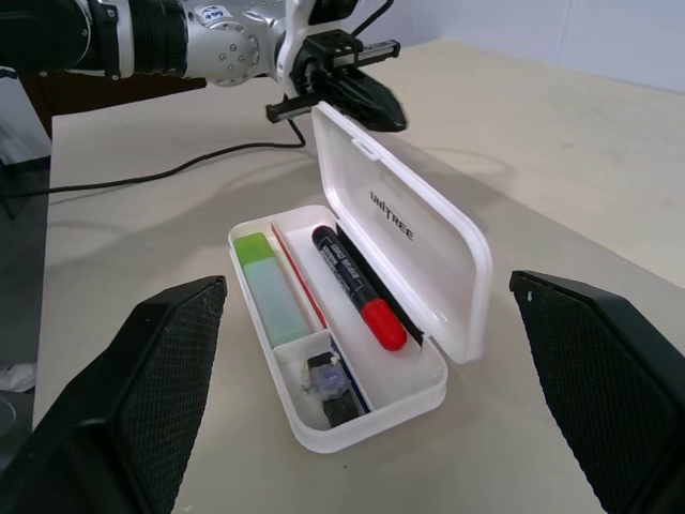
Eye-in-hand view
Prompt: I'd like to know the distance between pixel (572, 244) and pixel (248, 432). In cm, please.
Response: 26.1cm

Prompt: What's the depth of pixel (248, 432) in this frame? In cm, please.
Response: 21.2cm

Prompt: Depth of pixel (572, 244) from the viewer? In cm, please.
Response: 31.4cm

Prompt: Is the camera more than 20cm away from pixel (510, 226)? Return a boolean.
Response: true

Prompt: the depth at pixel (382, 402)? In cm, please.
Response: 21.8cm

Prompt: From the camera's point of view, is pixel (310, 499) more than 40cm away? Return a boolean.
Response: false

